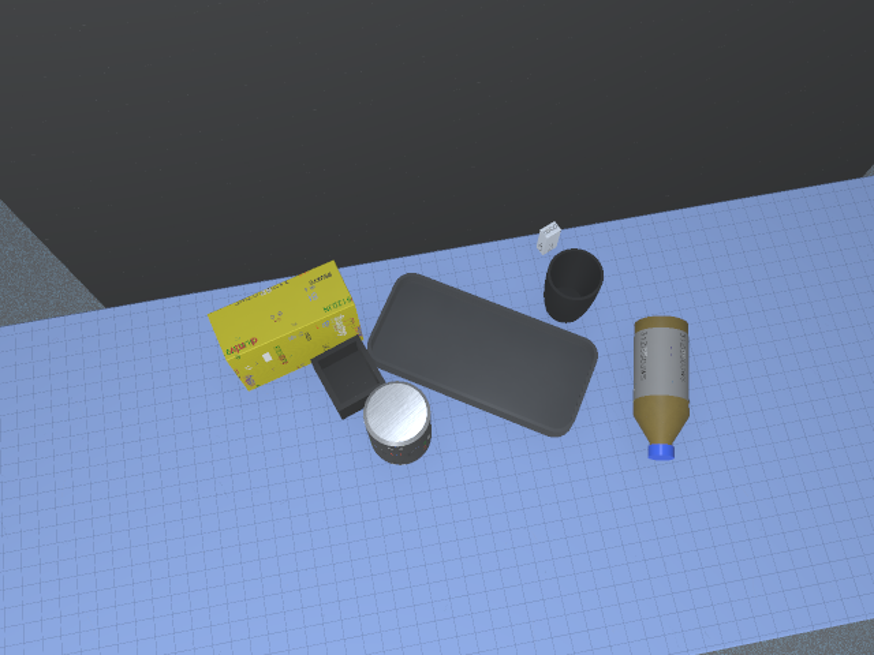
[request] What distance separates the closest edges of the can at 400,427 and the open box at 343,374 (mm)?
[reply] around 15 millimeters
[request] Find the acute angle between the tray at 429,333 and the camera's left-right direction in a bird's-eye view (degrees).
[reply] around 23°
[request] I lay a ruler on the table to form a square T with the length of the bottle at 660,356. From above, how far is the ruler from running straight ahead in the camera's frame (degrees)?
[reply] around 85°
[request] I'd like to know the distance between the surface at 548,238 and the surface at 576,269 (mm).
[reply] around 54 millimeters
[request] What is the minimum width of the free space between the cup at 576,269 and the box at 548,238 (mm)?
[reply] around 41 millimeters
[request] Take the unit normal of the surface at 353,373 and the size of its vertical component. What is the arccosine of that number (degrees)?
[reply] around 0°
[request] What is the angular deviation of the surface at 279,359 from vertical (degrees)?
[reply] around 0°
